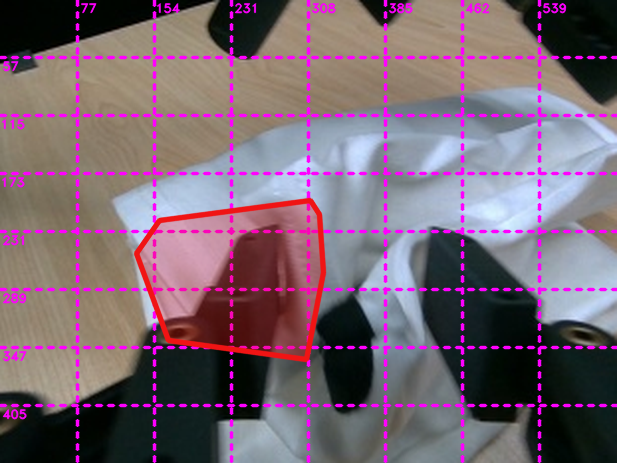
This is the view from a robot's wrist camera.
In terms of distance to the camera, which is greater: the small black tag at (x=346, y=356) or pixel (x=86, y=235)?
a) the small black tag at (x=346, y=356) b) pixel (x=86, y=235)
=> b) pixel (x=86, y=235)
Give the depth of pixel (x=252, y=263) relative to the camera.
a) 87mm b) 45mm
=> a) 87mm
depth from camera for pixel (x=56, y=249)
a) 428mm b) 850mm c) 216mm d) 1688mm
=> c) 216mm
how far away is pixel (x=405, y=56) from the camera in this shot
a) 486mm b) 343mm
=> b) 343mm
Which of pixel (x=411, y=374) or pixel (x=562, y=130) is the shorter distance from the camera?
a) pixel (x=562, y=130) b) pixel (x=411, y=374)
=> b) pixel (x=411, y=374)
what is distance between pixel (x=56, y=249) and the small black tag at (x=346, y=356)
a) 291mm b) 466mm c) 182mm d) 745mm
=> c) 182mm
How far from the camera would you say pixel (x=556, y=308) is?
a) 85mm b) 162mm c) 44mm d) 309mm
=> b) 162mm
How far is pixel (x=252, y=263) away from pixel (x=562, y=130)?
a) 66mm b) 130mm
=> b) 130mm
